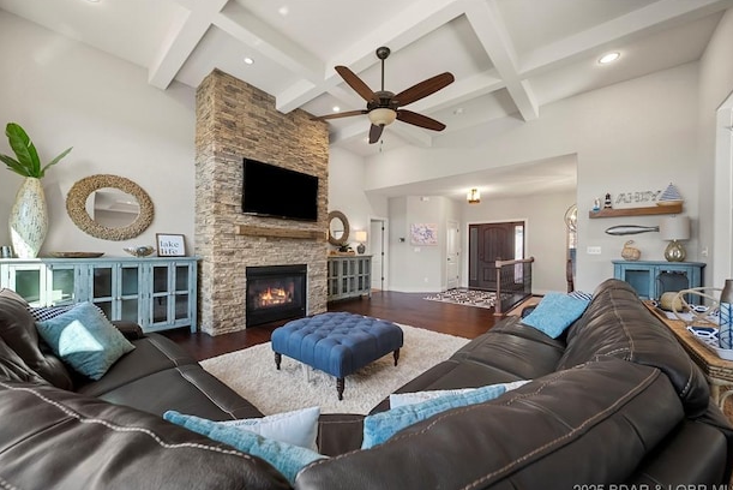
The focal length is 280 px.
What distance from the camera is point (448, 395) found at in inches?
31.9

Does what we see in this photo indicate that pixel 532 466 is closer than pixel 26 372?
Yes

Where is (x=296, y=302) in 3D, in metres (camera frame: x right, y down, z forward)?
(-1.14, 0.93, 4.58)

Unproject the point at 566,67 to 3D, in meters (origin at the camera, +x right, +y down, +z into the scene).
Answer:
(2.42, -2.14, 3.53)

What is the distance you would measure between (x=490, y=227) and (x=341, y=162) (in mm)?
4688

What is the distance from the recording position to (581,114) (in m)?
4.06

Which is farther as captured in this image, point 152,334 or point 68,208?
point 68,208

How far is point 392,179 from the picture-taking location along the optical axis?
20.8 ft

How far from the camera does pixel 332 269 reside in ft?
18.2

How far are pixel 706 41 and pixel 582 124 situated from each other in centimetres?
120

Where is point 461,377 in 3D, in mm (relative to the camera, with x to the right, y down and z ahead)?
(492, 694, 1483)

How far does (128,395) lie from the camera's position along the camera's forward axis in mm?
1296

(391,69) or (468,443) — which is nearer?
(468,443)

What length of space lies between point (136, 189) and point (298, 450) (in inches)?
164

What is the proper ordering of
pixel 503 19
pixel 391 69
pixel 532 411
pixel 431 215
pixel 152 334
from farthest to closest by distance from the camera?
pixel 431 215 > pixel 391 69 > pixel 503 19 > pixel 152 334 > pixel 532 411

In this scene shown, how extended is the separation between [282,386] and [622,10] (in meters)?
4.42

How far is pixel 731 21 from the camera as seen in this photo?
2.58 m

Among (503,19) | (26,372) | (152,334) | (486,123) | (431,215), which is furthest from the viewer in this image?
(431,215)

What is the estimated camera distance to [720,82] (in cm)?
277

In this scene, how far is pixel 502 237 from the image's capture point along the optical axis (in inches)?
316

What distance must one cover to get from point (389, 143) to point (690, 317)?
17.1ft

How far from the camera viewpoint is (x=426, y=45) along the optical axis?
3.05 meters

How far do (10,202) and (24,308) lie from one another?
2358mm
